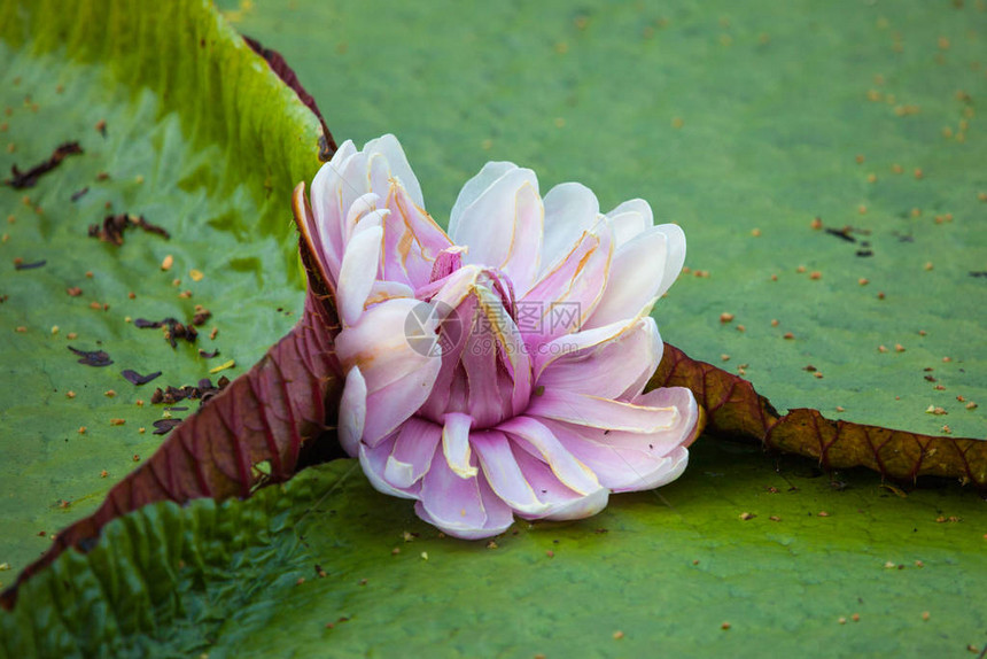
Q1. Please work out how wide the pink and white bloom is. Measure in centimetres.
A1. 22.4 cm.

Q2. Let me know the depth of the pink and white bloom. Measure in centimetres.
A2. 84.0 cm.

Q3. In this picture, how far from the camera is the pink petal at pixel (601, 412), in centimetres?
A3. 87.2 cm.

